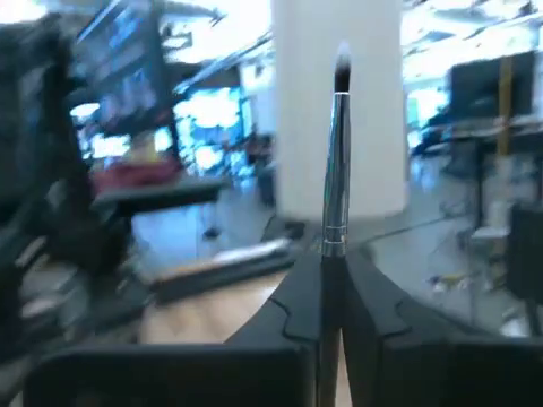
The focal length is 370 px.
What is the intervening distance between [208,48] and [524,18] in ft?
11.411

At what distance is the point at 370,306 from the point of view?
70mm

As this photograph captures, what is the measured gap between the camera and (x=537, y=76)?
7.176 ft

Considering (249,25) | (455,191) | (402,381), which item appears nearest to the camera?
(402,381)

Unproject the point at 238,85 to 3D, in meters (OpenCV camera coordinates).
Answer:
(-0.417, -1.505, 4.717)

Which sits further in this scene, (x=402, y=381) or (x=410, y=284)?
(x=410, y=284)

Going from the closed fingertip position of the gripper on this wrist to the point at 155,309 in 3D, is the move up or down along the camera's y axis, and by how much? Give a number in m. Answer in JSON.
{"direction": "down", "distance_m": 0.149}

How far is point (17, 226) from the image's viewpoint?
33.4cm

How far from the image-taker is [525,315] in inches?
78.59

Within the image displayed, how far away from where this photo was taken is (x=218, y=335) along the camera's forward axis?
1.652ft

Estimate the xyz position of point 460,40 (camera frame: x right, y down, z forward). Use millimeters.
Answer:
(2016, -1736, 3780)

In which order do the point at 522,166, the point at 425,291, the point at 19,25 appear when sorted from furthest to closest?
the point at 522,166, the point at 425,291, the point at 19,25

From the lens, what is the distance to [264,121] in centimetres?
485.4

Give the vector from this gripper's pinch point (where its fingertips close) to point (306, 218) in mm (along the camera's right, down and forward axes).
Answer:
(23, -2, 302)

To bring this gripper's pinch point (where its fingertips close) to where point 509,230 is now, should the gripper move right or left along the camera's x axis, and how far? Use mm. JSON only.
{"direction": "right", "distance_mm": 1444}

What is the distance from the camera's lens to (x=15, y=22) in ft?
1.340

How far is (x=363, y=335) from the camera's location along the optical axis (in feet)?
0.234

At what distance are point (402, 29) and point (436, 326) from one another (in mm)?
405

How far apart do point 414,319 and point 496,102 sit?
2.797m

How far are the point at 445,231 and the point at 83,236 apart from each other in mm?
3722

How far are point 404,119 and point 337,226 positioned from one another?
1.159 ft

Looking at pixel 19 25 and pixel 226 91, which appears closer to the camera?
pixel 19 25

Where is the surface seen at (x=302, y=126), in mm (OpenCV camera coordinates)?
(34, -82, 388)

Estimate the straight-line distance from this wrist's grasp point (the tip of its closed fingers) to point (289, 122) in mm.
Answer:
311

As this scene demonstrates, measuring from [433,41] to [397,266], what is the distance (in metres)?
2.450

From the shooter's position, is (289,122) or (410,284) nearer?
(289,122)

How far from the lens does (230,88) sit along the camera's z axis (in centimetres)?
469.7
